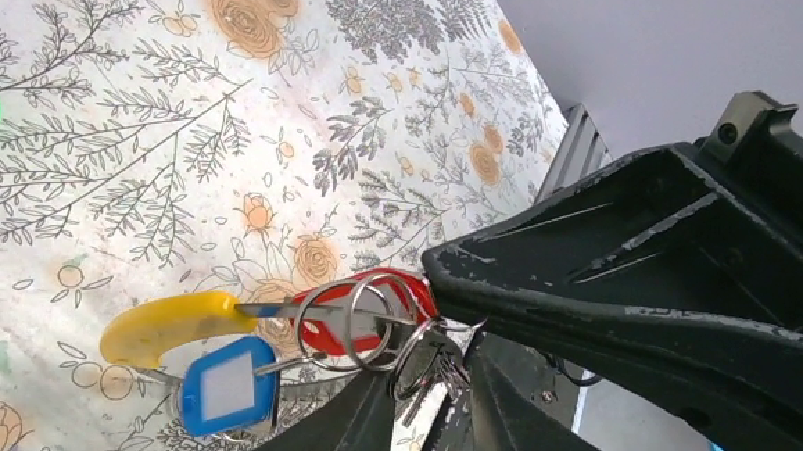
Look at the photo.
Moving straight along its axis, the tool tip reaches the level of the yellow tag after 0.5 inches.
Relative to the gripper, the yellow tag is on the left.
